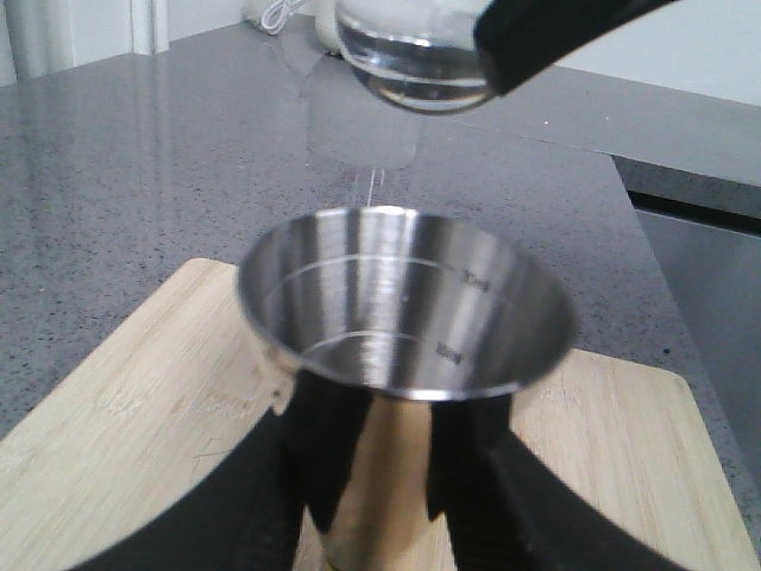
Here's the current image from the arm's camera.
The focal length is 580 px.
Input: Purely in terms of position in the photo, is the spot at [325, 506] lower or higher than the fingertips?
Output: lower
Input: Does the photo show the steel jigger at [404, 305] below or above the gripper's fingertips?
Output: above
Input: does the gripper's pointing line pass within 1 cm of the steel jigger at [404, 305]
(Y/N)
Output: N
